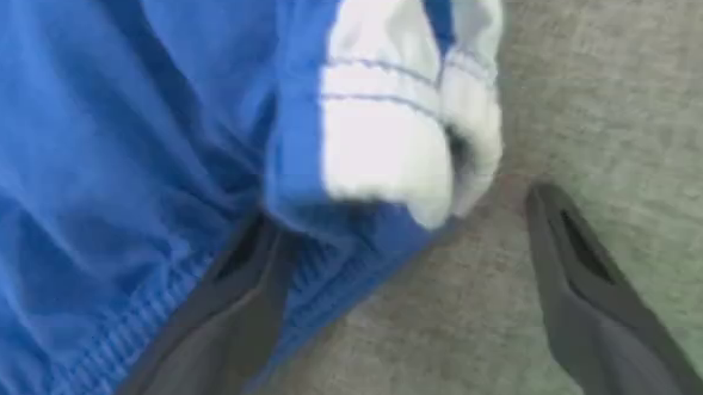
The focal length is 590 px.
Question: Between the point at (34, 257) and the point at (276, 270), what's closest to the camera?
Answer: The point at (276, 270).

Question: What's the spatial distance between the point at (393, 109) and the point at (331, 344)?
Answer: Around 5.7 cm.

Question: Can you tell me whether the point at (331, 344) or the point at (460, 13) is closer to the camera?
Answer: The point at (460, 13).

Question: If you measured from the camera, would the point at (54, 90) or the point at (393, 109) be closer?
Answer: The point at (393, 109).

